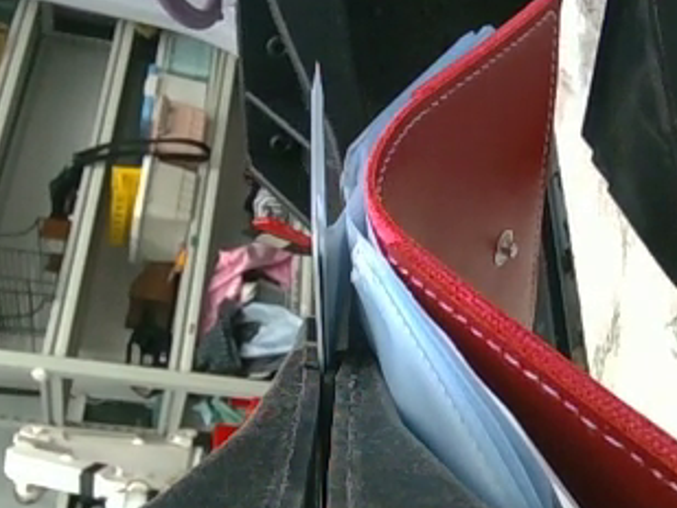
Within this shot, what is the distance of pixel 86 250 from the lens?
2.404 meters

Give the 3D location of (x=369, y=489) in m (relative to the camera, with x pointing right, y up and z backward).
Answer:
(0.003, -0.023, -0.084)

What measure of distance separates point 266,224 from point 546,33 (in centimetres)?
94.7

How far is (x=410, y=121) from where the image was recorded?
0.492ft

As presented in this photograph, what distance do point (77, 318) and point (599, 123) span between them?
2.229m

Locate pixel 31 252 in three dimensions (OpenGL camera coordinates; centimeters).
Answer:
(-87.1, 0.3, -247.6)

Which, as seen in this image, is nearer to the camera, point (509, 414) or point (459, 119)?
point (509, 414)

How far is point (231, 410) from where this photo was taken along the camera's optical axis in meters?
2.360

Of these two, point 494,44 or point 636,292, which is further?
point 636,292

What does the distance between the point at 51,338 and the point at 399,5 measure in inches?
84.61

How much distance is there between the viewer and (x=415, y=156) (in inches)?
5.98

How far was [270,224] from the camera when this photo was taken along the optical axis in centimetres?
111.1

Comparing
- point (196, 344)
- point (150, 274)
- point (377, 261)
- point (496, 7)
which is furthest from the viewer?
point (150, 274)

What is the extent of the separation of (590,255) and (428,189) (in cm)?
27.2

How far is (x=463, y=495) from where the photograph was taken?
8.3 cm

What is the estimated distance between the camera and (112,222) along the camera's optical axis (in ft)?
8.321

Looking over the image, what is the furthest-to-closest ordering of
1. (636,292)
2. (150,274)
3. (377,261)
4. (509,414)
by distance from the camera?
(150,274)
(636,292)
(377,261)
(509,414)

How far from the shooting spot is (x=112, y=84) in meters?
2.767

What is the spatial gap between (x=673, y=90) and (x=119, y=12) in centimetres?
38.1

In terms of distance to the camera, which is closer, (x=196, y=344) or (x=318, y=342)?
(x=318, y=342)

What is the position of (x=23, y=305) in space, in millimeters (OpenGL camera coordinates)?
(-911, -149, -2520)

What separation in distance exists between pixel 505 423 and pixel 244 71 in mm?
167

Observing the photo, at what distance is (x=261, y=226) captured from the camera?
1.107 metres
